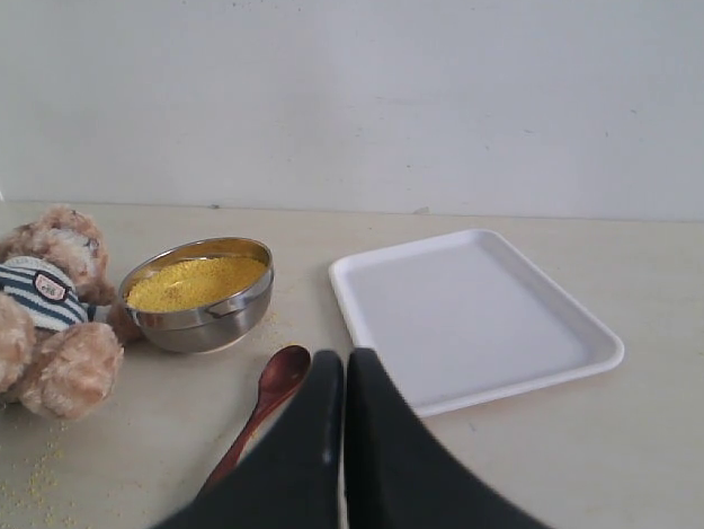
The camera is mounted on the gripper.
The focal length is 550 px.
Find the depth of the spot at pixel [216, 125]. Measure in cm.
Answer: It's about 75.1 centimeters away.
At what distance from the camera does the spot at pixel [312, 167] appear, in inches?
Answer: About 29.0 inches from the camera.
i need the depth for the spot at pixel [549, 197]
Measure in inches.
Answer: Depth: 25.6 inches.
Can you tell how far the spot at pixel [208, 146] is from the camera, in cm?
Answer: I'd say 77.5 centimeters.
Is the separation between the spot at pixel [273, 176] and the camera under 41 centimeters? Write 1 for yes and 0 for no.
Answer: 0
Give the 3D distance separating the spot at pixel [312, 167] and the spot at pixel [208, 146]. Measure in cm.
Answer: Around 15.7 centimeters.
